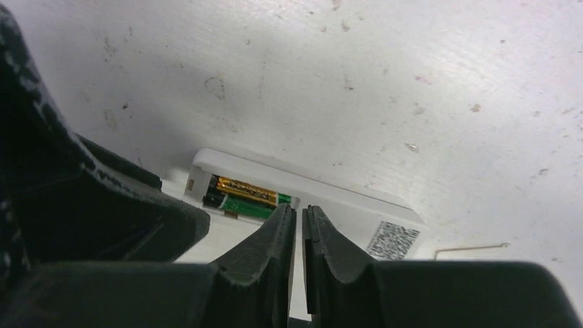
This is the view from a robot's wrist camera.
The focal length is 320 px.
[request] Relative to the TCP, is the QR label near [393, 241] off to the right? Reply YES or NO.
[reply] YES.
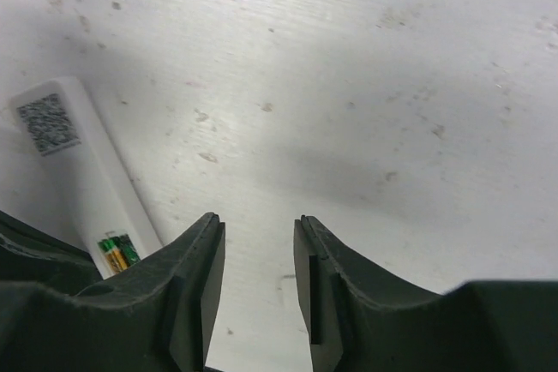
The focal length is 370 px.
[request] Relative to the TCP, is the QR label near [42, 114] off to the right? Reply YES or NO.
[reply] NO.
